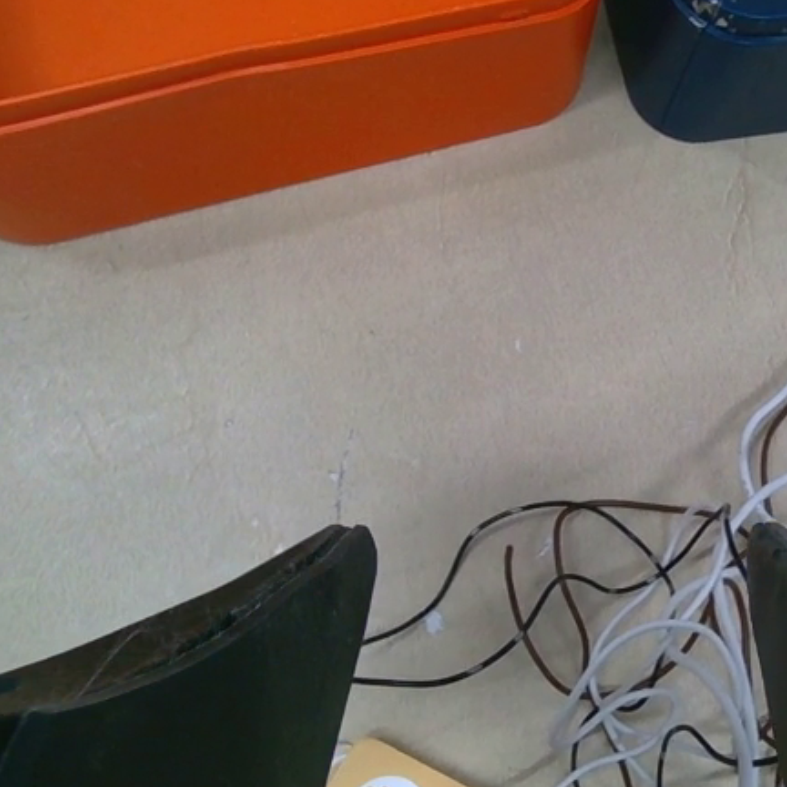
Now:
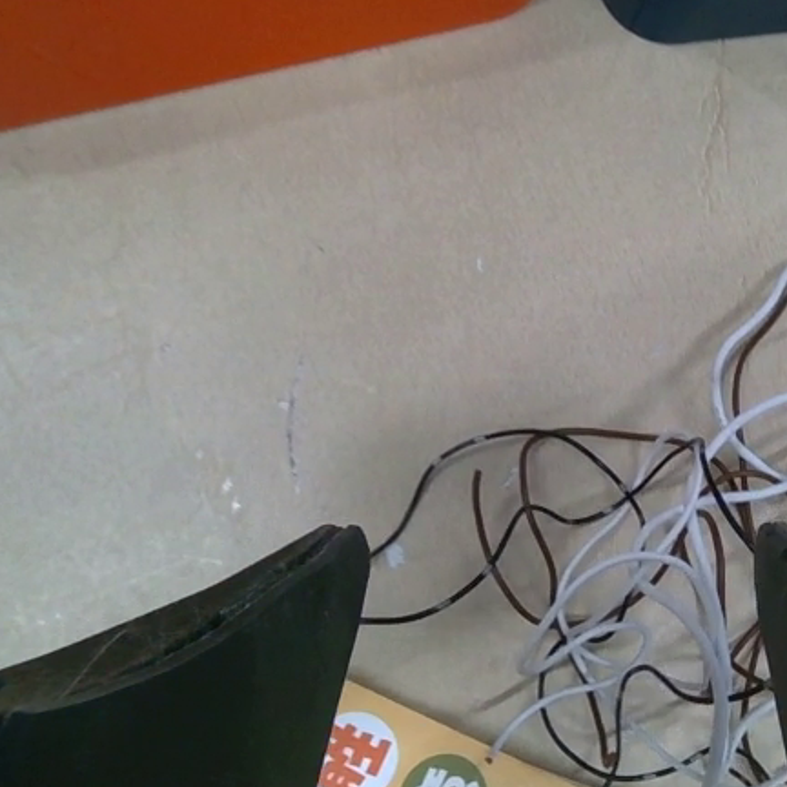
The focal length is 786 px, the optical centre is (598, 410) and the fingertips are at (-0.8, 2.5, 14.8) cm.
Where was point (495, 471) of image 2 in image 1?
[531, 542]
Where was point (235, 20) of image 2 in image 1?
[303, 133]
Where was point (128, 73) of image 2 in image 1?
[209, 181]
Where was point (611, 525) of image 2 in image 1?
[643, 595]
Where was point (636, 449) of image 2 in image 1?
[667, 521]
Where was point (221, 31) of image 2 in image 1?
[290, 143]
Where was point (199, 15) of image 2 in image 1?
[272, 130]
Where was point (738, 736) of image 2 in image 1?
out of view
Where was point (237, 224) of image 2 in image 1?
[298, 311]
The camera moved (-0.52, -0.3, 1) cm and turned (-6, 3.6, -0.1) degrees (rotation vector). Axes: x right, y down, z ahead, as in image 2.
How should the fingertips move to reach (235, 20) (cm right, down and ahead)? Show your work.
Match in image 1: (303, 133)
Lens distortion: small
Without the rotation = (303, 133) rotated by (6, -3.6, 0.1) degrees = (231, 27)
Shift in y = 27 - 20 = 7 px, too small to triangulate
Estimated depth ~ 18.3 cm
Right of the camera ~ -8.6 cm
Down from the camera ~ -9.2 cm
Offset = (right, down, depth) - fingertips = (-8.6, -9.2, 18.3) - (-0.8, 2.5, 14.8) = (-7.8, -11.7, 3.5) cm
Between the fingers? no
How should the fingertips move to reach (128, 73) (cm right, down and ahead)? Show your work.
Match in image 1: (209, 181)
Lens distortion: small
Without the rotation = (209, 181) rotated by (6, -3.6, 0.1) degrees = (129, 78)
Shift in y = 78 - 73 = 5 px, too small to triangulate
Estimated depth ~ 18.7 cm
Right of the camera = (x - centre x) * depth / focal length = (128 - 598) * 18.7 / 786 = -11.2 cm
Down from the camera = (y - centre y) * depth / focal length = (73 - 410) * 18.7 / 786 = -8.0 cm
Offset = (right, down, depth) - fingertips = (-11.2, -8.0, 18.7) - (-0.8, 2.5, 14.8) = (-10.4, -10.5, 3.9) cm
Between the fingers? no
